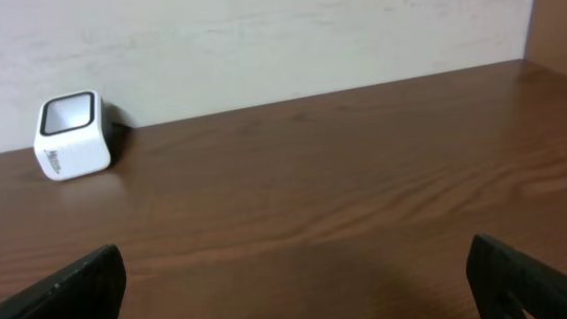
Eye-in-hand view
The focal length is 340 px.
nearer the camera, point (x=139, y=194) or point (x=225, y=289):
point (x=225, y=289)
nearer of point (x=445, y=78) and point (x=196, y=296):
point (x=196, y=296)
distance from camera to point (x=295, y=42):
54 centimeters
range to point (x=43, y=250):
37 centimeters
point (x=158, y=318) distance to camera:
28 centimeters
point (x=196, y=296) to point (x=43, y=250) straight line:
20 centimeters
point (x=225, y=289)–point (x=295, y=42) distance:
39 centimeters
